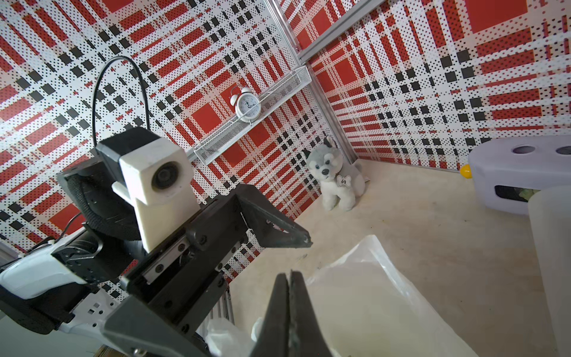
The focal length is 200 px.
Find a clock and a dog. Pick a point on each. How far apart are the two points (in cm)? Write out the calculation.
Clock: pixel (246, 102), depth ≈ 63.3 cm
Dog: pixel (340, 177), depth ≈ 63.9 cm
Offset in the image plane ≈ 37.1 cm
Depth offset = 63.9 − 63.3 = 0.6 cm
Straight-line distance = √(offset in the image plane² + depth offset²) = √(37.1² + 0.6²) = 37.1 cm
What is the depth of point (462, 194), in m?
0.483
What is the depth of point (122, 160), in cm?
12.0
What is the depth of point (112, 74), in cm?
56.9
